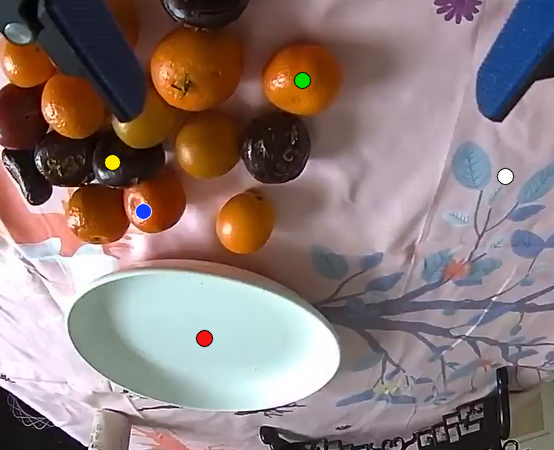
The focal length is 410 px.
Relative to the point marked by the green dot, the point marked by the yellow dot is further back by 0.029 m.
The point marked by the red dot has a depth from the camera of 0.375 m.
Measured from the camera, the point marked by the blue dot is 0.231 m away.
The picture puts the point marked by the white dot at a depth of 0.245 m.
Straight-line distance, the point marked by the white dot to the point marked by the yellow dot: 0.249 m.
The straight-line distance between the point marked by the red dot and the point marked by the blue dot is 0.185 m.
